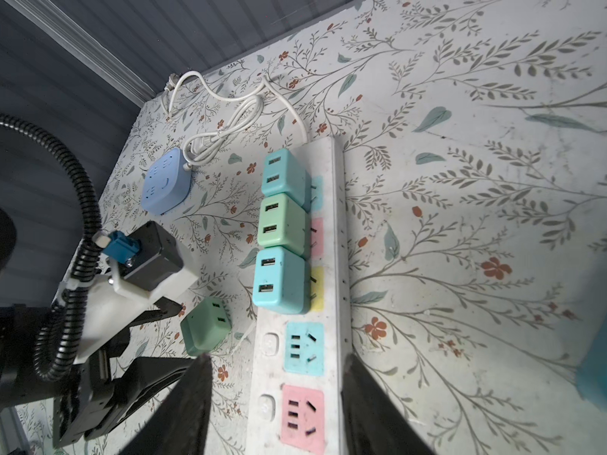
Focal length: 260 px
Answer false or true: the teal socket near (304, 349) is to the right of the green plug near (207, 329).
True
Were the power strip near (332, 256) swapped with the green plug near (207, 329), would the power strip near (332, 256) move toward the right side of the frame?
No
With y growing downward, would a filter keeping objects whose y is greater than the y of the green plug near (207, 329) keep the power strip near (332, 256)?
No
